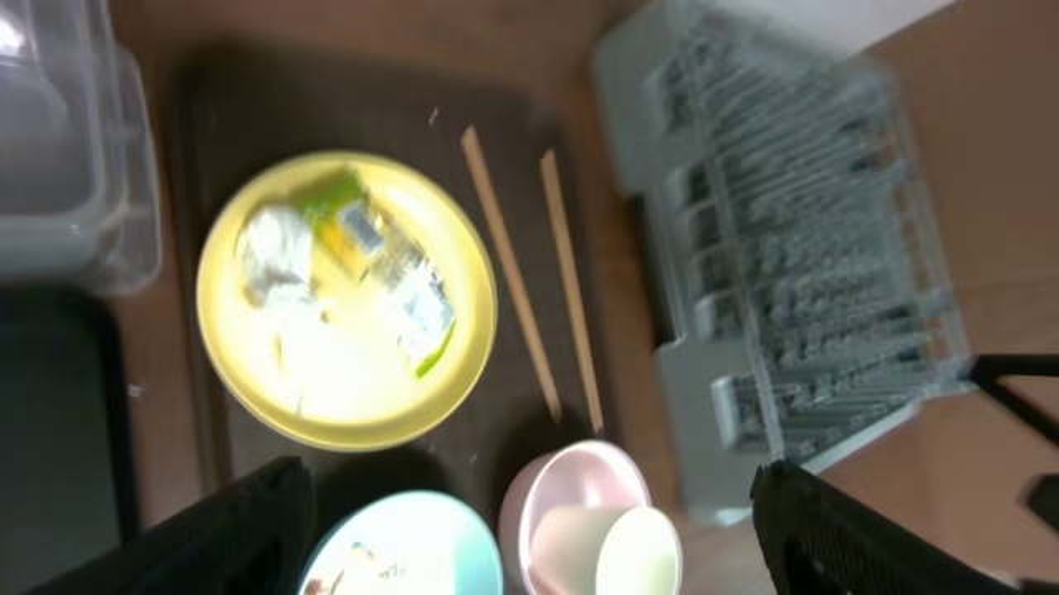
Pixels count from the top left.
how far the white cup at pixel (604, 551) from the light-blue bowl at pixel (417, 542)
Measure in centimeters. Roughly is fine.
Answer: 12 centimeters
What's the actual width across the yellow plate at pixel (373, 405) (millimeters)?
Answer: 183 millimeters
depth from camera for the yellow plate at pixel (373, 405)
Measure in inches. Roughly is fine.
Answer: 13 inches
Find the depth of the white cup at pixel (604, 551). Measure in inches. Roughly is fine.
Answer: 13 inches
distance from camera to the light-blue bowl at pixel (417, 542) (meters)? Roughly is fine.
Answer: 0.34 meters
